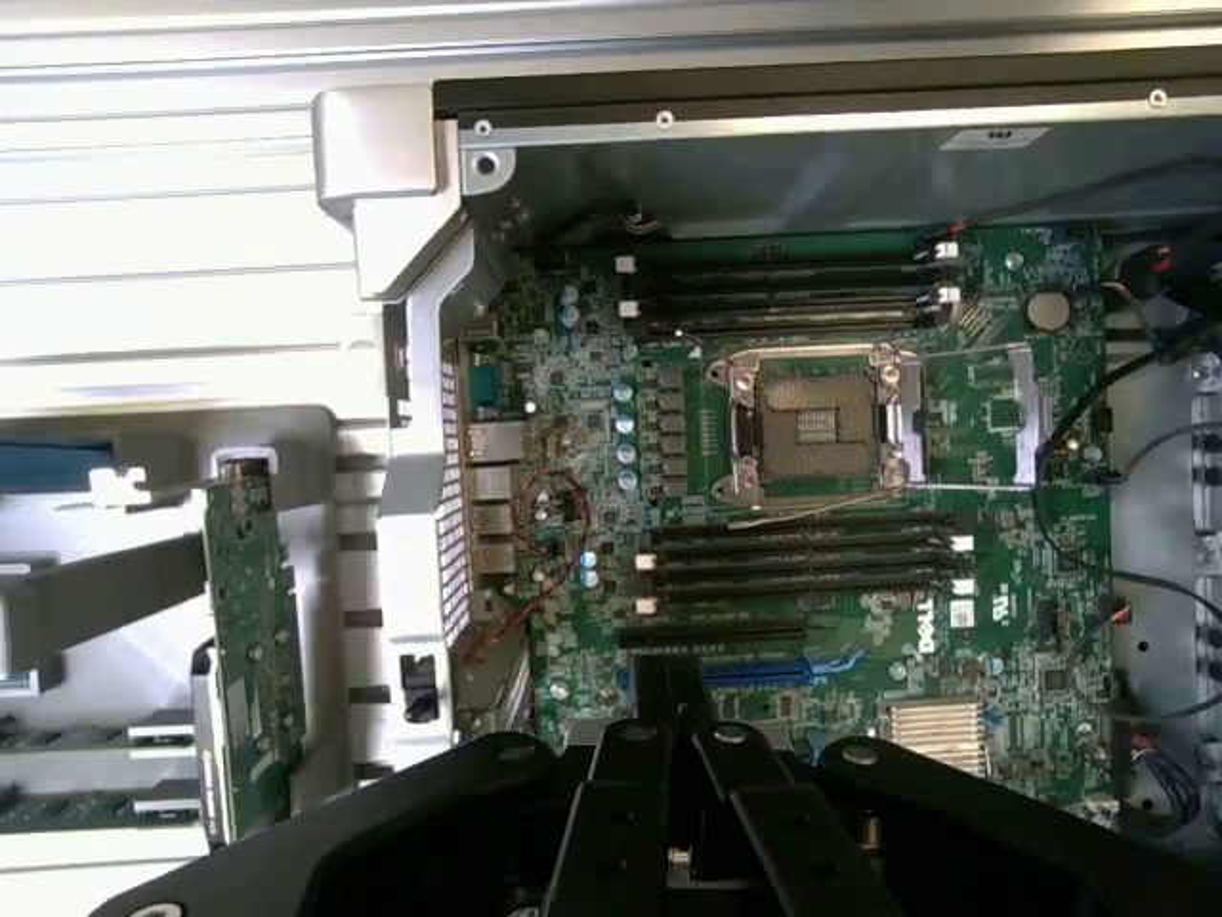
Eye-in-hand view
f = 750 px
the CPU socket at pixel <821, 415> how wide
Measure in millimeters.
about 86 mm
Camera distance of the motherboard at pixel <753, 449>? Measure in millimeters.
about 358 mm
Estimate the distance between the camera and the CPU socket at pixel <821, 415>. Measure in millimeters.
about 359 mm
